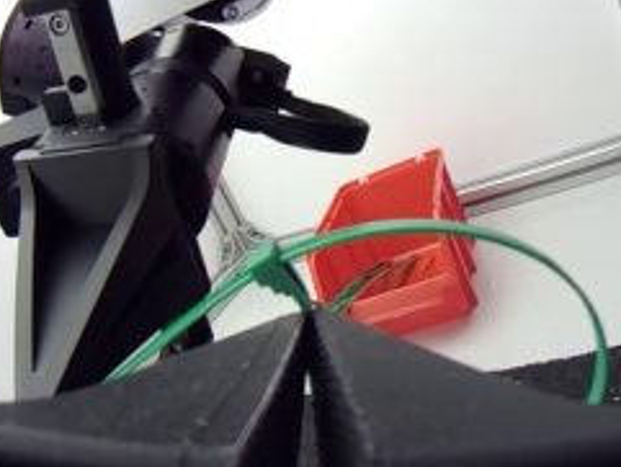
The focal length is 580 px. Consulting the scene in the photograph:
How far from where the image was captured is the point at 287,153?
3.003ft

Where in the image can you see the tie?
[542,261]

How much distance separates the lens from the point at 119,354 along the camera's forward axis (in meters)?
0.158

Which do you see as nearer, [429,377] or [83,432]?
[83,432]

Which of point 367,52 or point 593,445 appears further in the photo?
point 367,52

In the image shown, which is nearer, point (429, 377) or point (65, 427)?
point (65, 427)

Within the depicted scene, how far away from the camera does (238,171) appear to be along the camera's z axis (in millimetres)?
969

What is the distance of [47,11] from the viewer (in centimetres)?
14.5

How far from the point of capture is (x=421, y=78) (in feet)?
2.539

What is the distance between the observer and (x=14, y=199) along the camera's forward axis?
216 mm

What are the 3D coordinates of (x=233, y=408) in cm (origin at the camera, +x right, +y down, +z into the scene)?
(-0.8, 1.8, 5.7)

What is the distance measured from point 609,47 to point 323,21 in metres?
0.397

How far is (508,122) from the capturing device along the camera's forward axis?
0.754 m

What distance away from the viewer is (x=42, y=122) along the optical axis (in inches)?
8.20

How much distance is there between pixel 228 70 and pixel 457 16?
0.559 metres

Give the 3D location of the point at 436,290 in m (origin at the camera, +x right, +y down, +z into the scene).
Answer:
(0.119, 0.055, 0.542)

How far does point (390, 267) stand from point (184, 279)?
55.8cm

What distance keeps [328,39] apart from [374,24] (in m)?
0.073
